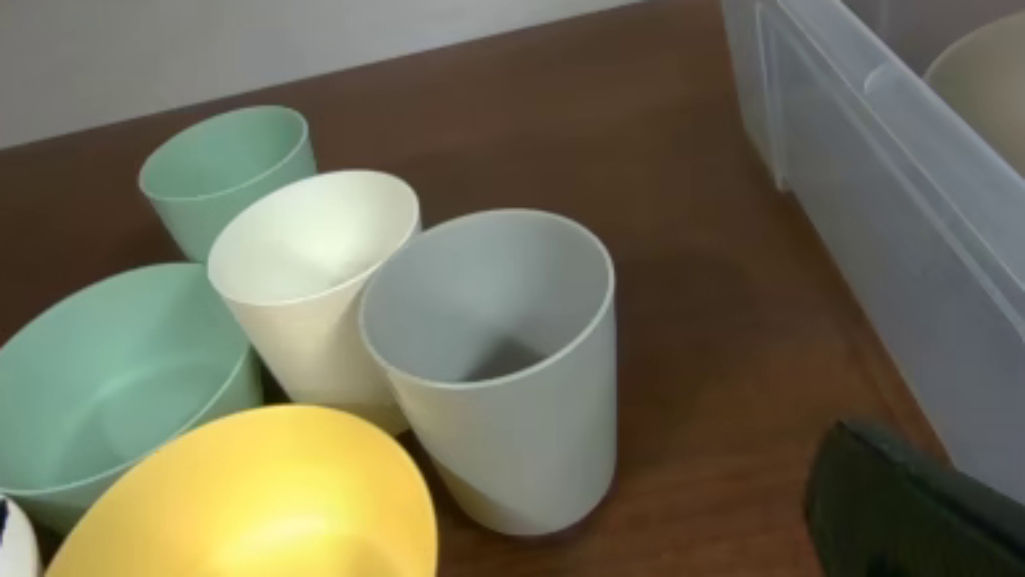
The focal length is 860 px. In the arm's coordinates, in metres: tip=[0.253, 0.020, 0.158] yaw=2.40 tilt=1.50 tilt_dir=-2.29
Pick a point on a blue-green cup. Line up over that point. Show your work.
Blue-green cup: at (241, 154)
Where the gripper would land: below the image
Gap right in the image ≈ -0.110 m
Gap up in the image ≈ 0.293 m
Image right, in the arm's axes = (cos(yaw), sin(yaw)) = (cos(2.40), sin(2.40)) = (-0.737, 0.675)
Image up, in the arm's axes = (-sin(yaw), cos(yaw)) = (-0.675, -0.737)
Move = gap right · image right + gap up · image up = -0.110 · (-0.737, 0.675) + 0.293 · (-0.675, -0.737) = (-0.117, -0.290) m
Target = tip + move = (0.253, 0.020) + (-0.117, -0.290) = (0.136, -0.270) m
Length of the move = √((-0.117)² + (-0.290)²) = 0.313 m
Lined up to begin with (within 0.02 m)? 0.313 ≥ 0.02, so no
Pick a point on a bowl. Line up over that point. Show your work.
Bowl: at (259, 536)
Where the gripper would land: below the image
Gap right in the image ≈ -0.094 m
Gap up in the image ≈ 0.123 m
Image right, in the arm's axes = (cos(yaw), sin(yaw)) = (cos(2.40), sin(2.40)) = (-0.737, 0.675)
Image up, in the arm's axes = (-sin(yaw), cos(yaw)) = (-0.675, -0.737)
Move = gap right · image right + gap up · image up = -0.094 · (-0.737, 0.675) + 0.123 · (-0.675, -0.737) = (-0.014, -0.154) m
Target = tip + move = (0.253, 0.020) + (-0.014, -0.154) = (0.239, -0.134) m
Length of the move = √((-0.014)² + (-0.154)²) = 0.155 m
Lined up to begin with (within 0.02 m)? 0.155 ≥ 0.02, so no
